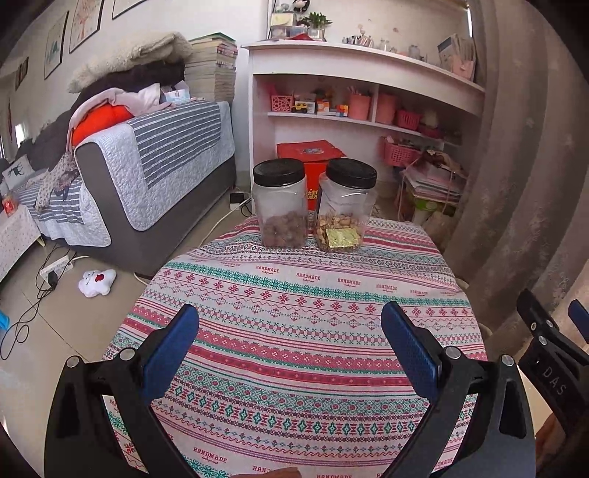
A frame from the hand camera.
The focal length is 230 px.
- How far does the camera sit from the spot at (446, 335)?
[A] 11.2 inches
[B] 18.0 inches
[C] 7.0 inches
- [A] 11.2 inches
- Which of the spot at (238, 328) and the spot at (329, 423) is at the greater distance from the camera?
[A] the spot at (238, 328)
[B] the spot at (329, 423)
- [A] the spot at (238, 328)
- Distance between the spot at (238, 328) and the spot at (446, 335) please
[A] 13.2 inches
[B] 28.2 inches
- [A] 13.2 inches
- which is nearer, the spot at (466, 167) or the spot at (362, 269)
[A] the spot at (466, 167)
[B] the spot at (362, 269)
- [B] the spot at (362, 269)
- Camera distance of the spot at (355, 220)?
[A] 15.8 inches
[B] 29.4 inches
- [A] 15.8 inches
- Given 70 inches, is the spot at (378, 204) nearer the camera than that?
[A] Yes
[B] No
- [A] Yes
- Q: distance between the spot at (362, 269) and the spot at (355, 220)?
[A] 3.6 inches
[B] 1.4 inches
[C] 0.9 inches
[D] 2.2 inches
- [A] 3.6 inches
